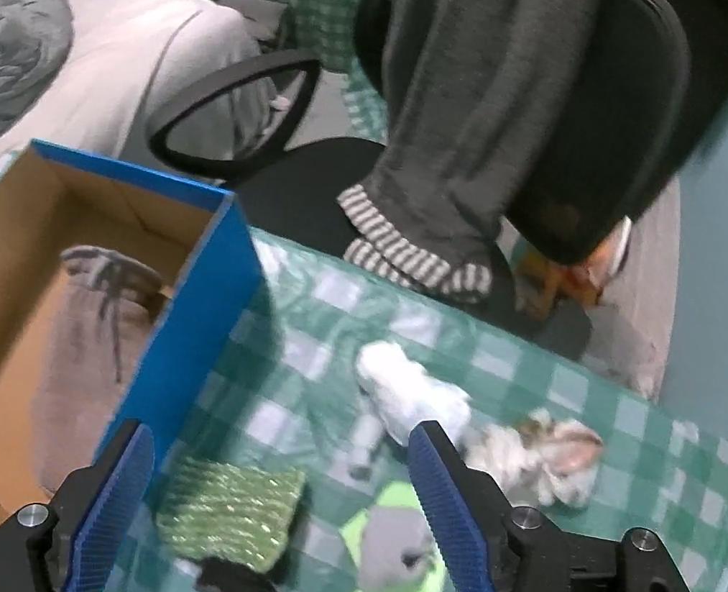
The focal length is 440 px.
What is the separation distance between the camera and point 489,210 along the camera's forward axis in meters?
0.56

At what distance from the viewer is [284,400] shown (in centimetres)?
32.0

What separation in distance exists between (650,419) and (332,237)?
476 mm

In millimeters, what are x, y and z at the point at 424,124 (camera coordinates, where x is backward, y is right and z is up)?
(-581, 90, 235)

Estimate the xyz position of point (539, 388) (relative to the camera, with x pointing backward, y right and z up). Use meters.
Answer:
(-0.331, 0.142, -0.071)

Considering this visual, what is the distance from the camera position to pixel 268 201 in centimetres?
65.9

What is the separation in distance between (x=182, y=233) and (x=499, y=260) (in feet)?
1.46

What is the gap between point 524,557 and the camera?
7.0cm

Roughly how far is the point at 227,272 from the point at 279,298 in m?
0.07

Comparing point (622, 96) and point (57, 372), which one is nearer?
point (57, 372)

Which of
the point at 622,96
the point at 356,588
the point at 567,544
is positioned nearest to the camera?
the point at 567,544

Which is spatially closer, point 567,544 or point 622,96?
point 567,544

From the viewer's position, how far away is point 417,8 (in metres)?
0.48

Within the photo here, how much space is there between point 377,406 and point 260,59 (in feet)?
1.80

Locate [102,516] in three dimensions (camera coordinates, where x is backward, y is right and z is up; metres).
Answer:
(-0.071, -0.052, -0.045)

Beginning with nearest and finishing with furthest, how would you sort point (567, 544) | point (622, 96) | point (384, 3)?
1. point (567, 544)
2. point (622, 96)
3. point (384, 3)

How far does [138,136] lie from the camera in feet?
2.91

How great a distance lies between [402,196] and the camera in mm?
645

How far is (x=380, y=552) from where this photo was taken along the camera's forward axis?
9.28 inches

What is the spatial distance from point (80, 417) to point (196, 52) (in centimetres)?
99.4

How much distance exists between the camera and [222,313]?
0.31 meters

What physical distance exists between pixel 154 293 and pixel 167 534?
0.19 metres

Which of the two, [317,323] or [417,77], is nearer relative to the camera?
[317,323]
